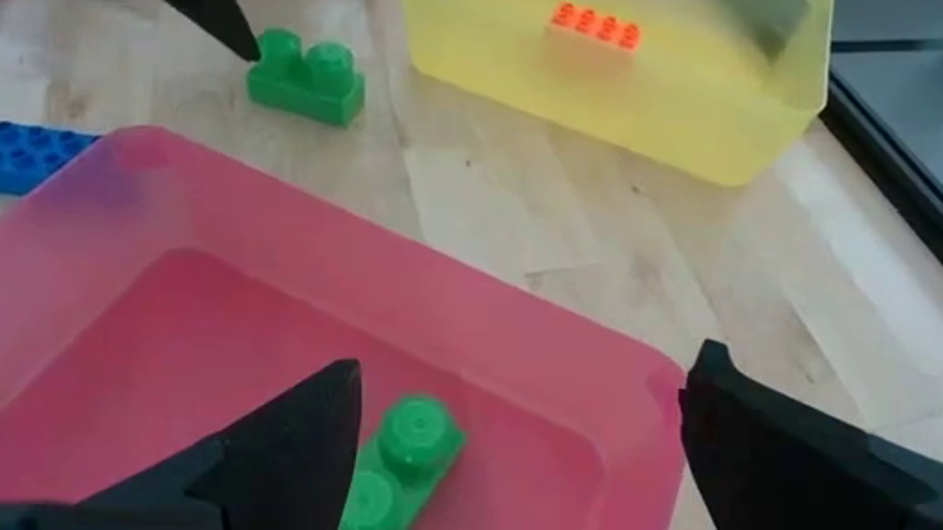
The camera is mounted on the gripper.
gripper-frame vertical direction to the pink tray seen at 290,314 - down
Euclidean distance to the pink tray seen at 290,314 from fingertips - 191 millimetres
